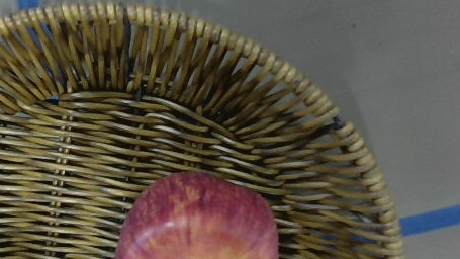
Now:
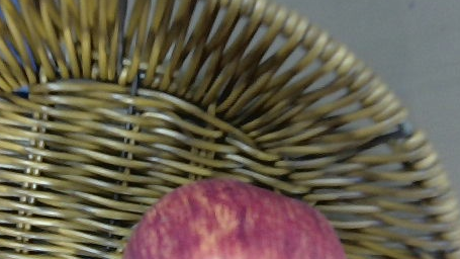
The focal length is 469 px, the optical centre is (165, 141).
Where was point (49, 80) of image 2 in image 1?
[73, 90]
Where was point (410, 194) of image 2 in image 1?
[349, 171]
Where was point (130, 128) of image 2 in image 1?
[137, 126]
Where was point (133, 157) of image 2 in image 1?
[140, 148]
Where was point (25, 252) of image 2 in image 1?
[57, 224]
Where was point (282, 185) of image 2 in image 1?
[257, 168]
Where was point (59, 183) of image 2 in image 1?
[82, 170]
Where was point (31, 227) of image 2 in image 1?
[61, 204]
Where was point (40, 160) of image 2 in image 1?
[68, 152]
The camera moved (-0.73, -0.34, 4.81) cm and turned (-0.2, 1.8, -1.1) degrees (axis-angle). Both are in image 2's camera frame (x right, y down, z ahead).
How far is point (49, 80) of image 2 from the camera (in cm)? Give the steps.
Match in image 1: (73, 90)
Lens distortion: small
Corrected for the turn = (73, 90) rotated by (0.2, -1.8, 1.1) degrees = (59, 86)
Shift in x = 59 - 49 = 10 px
Pixels from centre = 59 - 165 = -106 px
Depth = (focal length × move right - pixels from centre × move ahead) / shift = (469 × (-0.73) - (-106) × 4.81) / 10 = (-342.37 - (-509.86)) / 10 = 167.49 / 10 = 16.7 cm
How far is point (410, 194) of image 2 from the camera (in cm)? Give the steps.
Match in image 1: (349, 171)
Lens distortion: small
Corrected for the turn = (349, 171) rotated by (0.2, -1.8, 1.1) degrees = (332, 172)
Shift in x = 332 - 410 = -78 px
Pixels from centre = 332 - 165 = 167 px
Depth = (focal length × move right - pixels from centre × move ahead) / shift = (469 × (-0.73) - 167 × 4.81) / (-78) = (-342.37 - 803.27) / (-78) = -1145.64 / (-78) = 14.7 cm
